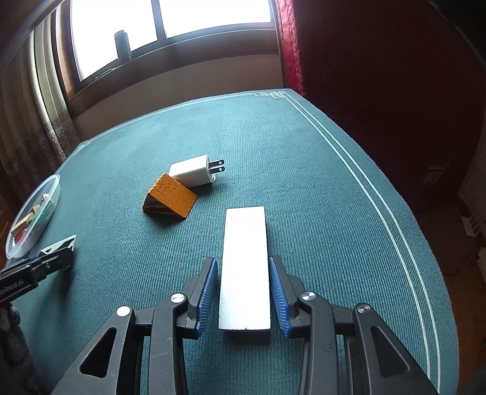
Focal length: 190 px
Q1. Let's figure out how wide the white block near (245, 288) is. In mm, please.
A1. 28 mm

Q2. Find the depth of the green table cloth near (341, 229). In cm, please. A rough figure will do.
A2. 14 cm

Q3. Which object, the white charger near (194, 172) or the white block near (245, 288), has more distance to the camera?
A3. The white charger

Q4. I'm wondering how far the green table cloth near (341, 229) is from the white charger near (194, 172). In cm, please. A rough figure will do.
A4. 14 cm

